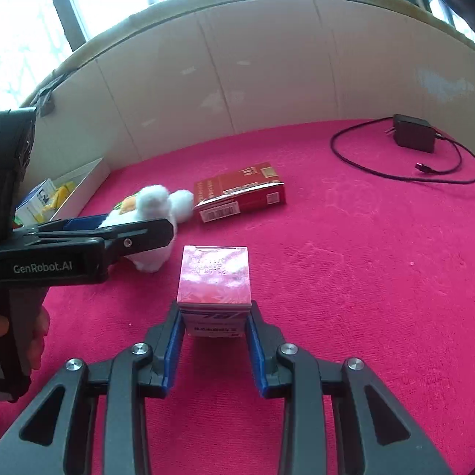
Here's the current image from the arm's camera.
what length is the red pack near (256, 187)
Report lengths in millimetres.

81 millimetres

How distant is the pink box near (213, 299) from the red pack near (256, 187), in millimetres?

127 millimetres

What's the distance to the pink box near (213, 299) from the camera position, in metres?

0.098 metres

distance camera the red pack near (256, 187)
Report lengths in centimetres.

19.2 centimetres

